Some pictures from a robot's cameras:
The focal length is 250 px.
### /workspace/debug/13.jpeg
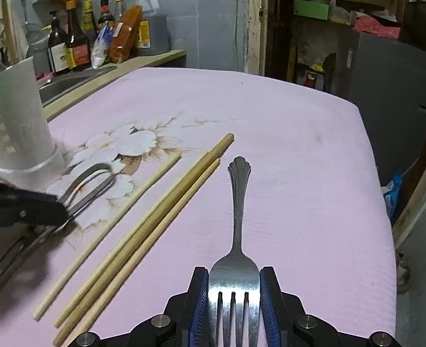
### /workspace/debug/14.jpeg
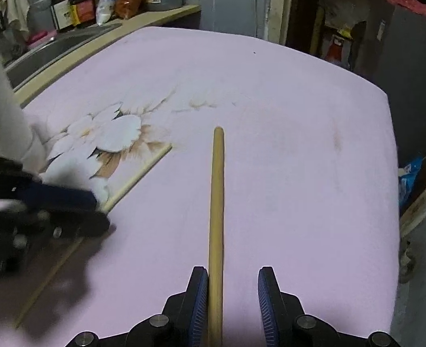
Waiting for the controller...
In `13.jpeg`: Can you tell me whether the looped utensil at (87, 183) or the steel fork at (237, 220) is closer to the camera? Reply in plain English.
That's the steel fork.

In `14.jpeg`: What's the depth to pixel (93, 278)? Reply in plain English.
Depth: 13.3 cm.

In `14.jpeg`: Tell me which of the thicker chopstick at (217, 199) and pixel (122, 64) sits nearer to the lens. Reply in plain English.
The thicker chopstick at (217, 199) sits closer.

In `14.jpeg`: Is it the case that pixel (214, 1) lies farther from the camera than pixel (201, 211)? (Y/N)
Y

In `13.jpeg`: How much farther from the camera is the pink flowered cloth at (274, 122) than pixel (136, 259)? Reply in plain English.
14.1 cm.

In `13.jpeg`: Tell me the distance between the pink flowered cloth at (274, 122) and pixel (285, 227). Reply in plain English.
Around 16.3 cm.

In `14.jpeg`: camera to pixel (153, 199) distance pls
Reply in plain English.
I'd estimate 17.1 cm.

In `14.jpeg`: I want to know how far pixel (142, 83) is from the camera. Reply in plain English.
28.0 cm or so.

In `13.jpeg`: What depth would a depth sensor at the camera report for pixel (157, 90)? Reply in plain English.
It's about 39.5 cm away.

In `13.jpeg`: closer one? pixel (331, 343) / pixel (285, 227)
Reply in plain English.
The nearer one is pixel (331, 343).

